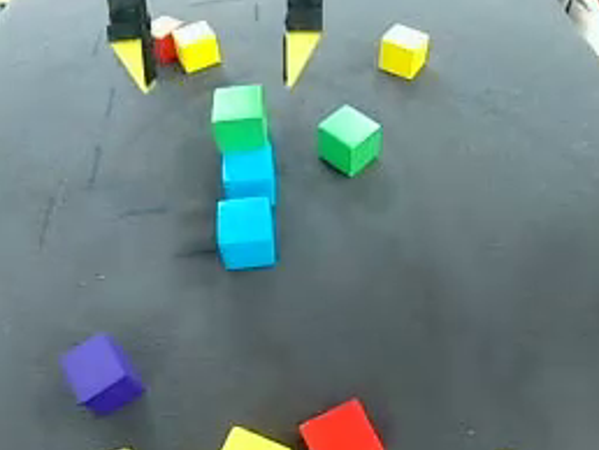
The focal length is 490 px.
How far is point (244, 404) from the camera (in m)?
0.256
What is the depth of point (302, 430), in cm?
22.1
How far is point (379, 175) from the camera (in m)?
0.324
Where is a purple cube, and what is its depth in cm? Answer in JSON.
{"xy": [100, 376], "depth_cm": 23.3}
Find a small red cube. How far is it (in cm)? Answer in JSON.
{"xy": [344, 444], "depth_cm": 21.7}
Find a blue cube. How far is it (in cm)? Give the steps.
Location: (247, 219)
Endpoints: (242, 198), (248, 267)
Span in the image = √((248 − 242)² + (267 − 198)²) = 69 px
Actual span ≈ 4.0 cm
Distance from the camera = focal length × actual span ÷ span in the image = 490 × 4.0 ÷ 69 = 28.4 cm
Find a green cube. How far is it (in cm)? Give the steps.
Location: (349, 138)
Endpoints: (327, 162), (370, 119)
Span in the image = √((370 − 327)² + (162 − 119)²) = 61 px
Actual span ≈ 4.0 cm
Distance from the camera = focal length × actual span ÷ span in the image = 490 × 4.0 ÷ 61 = 32.1 cm
